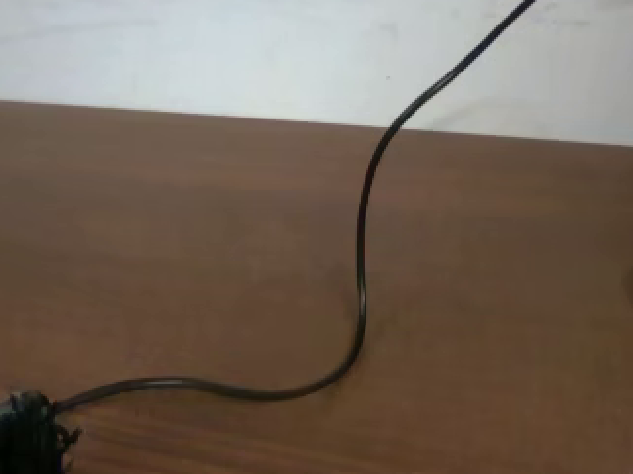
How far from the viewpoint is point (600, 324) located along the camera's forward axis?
0.370m

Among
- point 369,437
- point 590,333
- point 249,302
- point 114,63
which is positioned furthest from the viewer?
point 114,63

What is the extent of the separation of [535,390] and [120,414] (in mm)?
211

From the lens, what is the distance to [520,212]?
48.1cm

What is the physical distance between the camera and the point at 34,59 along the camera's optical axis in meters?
0.681

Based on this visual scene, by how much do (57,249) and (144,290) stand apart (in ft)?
0.291

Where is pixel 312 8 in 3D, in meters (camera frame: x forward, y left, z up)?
(0.586, 0.003, 0.214)

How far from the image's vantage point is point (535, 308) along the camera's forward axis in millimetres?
385

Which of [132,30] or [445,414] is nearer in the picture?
[445,414]

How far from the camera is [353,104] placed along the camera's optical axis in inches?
24.67

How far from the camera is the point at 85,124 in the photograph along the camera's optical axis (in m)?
0.653

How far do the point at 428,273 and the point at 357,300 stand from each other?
0.179 feet

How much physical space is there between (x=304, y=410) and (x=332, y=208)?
7.97 inches

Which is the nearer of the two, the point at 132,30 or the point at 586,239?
the point at 586,239

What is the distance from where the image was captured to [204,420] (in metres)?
0.323

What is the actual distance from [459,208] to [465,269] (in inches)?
3.24

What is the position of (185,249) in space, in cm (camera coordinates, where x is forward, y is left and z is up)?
(45.4, 9.0, -0.8)

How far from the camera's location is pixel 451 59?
0.581m

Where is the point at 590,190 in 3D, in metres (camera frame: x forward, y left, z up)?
(0.505, -0.226, 0.038)

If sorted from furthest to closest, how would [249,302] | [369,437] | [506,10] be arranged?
[506,10], [249,302], [369,437]

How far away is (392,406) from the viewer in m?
0.325

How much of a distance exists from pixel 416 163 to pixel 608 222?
171mm

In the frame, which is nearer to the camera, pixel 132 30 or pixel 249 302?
pixel 249 302
